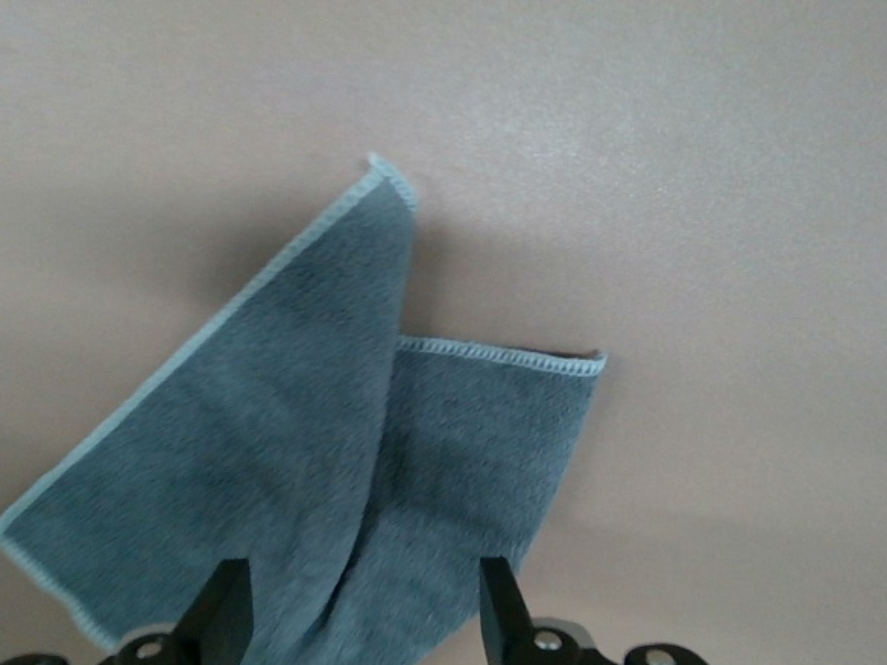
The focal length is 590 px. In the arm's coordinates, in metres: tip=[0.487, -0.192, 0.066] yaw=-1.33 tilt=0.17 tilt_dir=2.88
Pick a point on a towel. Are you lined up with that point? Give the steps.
Towel: pixel (362, 459)
Where the gripper would land: (390, 468)
Error right in the image ≈ -0.010 m
Error up in the image ≈ 0.009 m
Image right, in the arm's axes = (cos(yaw), sin(yaw)) = (cos(-1.33), sin(-1.33)) = (0.238, -0.971)
Image up, in the arm's axes = (-sin(yaw), cos(yaw)) = (0.971, 0.238)
Move = error right × image right + error up × image up = -0.010 × (0.238, -0.971) + 0.009 × (0.971, 0.238) = (0.006, 0.012) m
Target = tip + move = (0.487, -0.192) + (0.006, 0.012) = (0.493, -0.180) m
Distance to move = √(0.006² + 0.012²) = 0.013 m
Lined up (within 0.02 m)? 0.013 < 0.02, so yes
